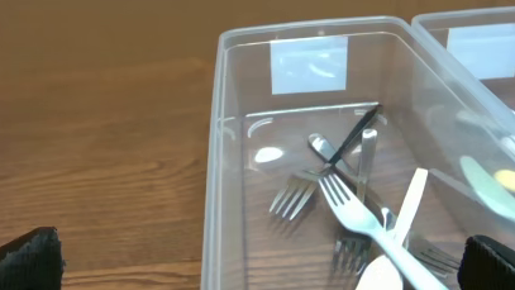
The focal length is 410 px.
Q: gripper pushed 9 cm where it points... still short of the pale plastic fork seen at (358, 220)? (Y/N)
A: Y.
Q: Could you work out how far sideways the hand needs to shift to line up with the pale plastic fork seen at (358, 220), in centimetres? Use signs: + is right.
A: 6.9
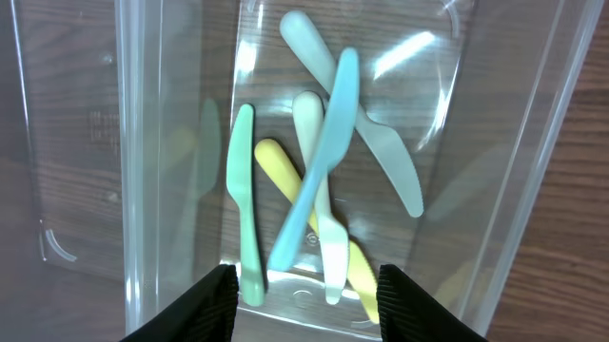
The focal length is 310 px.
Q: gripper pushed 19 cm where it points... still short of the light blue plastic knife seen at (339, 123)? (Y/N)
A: N.
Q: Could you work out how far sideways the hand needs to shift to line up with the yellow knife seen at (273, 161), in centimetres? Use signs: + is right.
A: -2.2
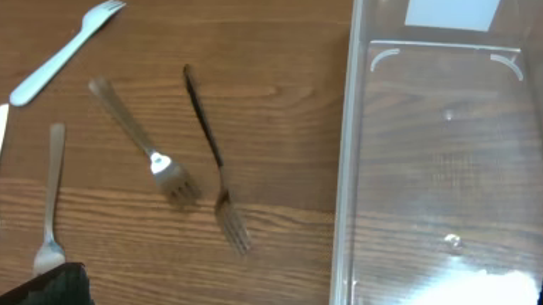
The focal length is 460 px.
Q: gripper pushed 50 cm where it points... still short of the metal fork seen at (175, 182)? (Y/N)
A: N.
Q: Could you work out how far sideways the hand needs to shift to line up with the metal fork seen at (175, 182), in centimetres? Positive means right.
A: -12.0
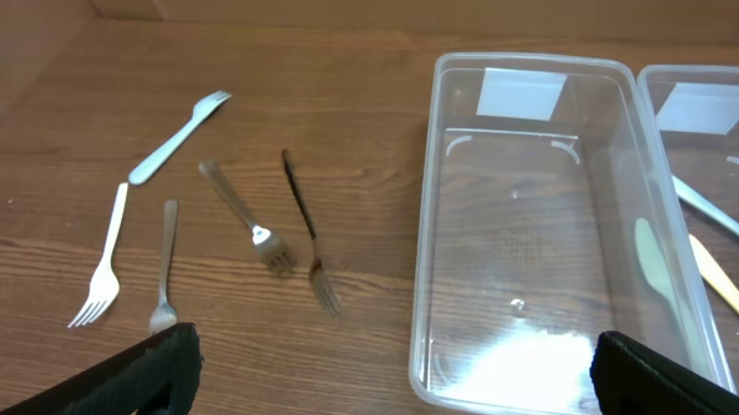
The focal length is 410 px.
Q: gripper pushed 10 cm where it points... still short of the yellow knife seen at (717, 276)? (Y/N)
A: Y.
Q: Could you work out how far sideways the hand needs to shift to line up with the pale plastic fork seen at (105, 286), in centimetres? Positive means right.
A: -27.6
